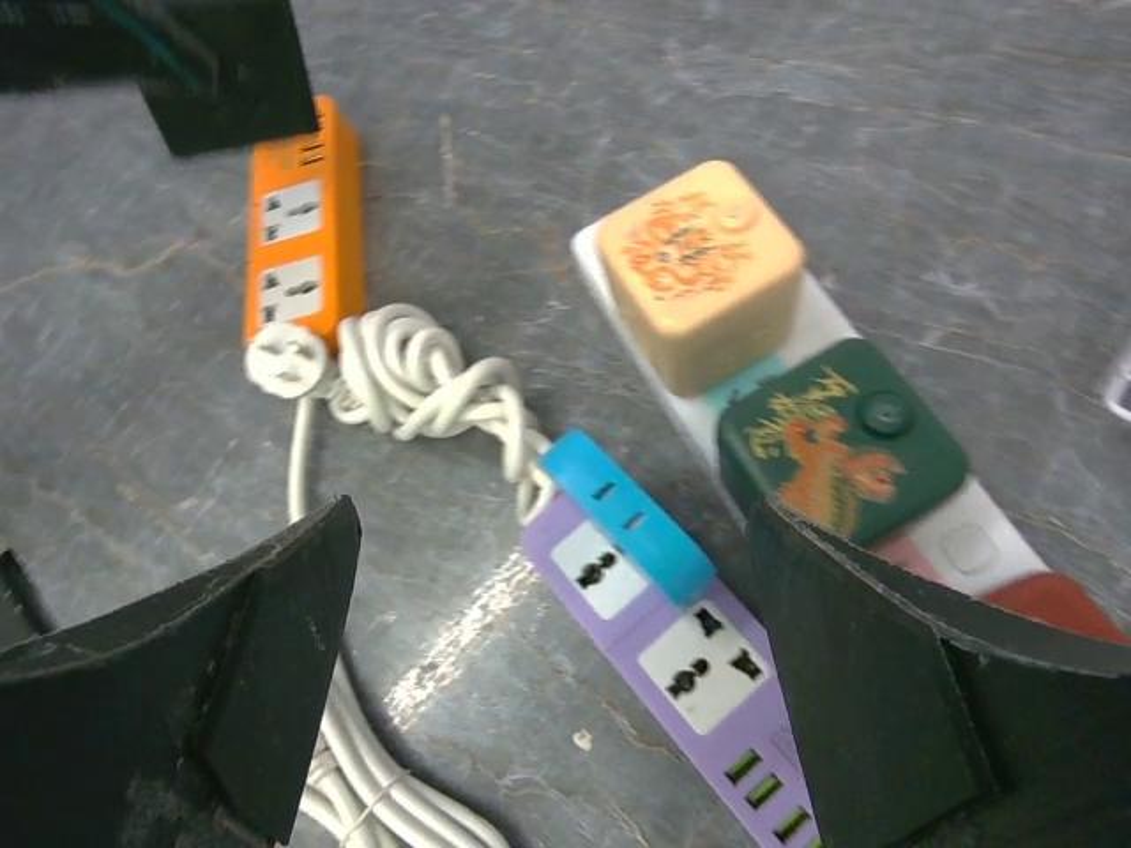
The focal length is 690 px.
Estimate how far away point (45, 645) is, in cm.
8.0
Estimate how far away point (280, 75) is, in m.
0.255
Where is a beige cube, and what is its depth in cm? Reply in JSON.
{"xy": [700, 260], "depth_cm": 23.0}
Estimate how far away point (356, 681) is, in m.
0.296
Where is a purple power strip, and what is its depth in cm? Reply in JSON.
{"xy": [697, 663], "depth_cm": 23.8}
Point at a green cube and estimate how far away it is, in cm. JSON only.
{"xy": [834, 437], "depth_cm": 20.1}
